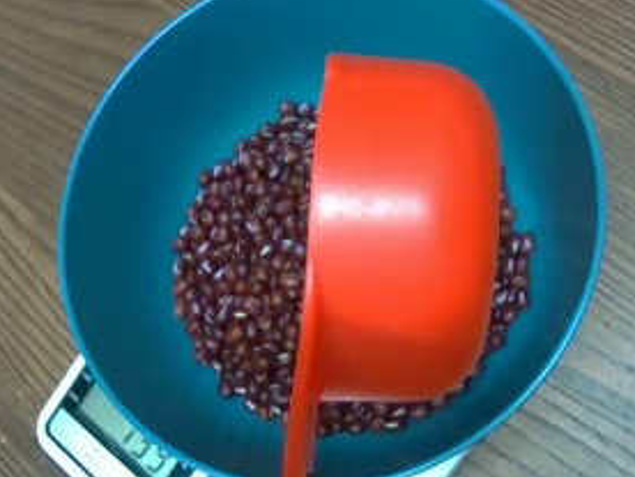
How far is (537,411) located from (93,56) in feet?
0.905

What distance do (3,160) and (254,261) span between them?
179 mm

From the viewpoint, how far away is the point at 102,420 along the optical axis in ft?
1.029

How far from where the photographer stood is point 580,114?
21.2 centimetres

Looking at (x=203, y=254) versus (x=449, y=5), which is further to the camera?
(x=203, y=254)

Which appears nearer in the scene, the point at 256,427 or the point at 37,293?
the point at 256,427

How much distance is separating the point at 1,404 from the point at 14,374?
0.015m

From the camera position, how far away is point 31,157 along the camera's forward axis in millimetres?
380

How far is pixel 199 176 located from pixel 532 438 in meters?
0.166

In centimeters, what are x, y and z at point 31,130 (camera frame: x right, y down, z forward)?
(-14.5, -5.4, 38.5)

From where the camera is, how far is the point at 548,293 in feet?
0.773

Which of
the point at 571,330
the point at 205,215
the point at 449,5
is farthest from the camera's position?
the point at 205,215

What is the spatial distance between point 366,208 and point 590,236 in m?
0.124

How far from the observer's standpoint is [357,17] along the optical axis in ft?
0.866

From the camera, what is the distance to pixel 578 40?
1.092 ft

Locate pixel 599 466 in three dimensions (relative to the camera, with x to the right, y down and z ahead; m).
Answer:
(0.108, 0.087, 0.278)

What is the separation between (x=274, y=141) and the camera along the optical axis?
296 millimetres

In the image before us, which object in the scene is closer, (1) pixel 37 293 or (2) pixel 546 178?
(2) pixel 546 178

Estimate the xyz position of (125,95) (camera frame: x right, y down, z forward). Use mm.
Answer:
(-65, -48, 257)

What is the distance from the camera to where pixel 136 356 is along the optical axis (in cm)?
24.8

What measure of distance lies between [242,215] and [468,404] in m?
0.109

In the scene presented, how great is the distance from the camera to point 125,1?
39.6cm

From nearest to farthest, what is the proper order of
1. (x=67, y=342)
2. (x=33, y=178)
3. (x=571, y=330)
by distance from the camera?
(x=571, y=330) → (x=67, y=342) → (x=33, y=178)
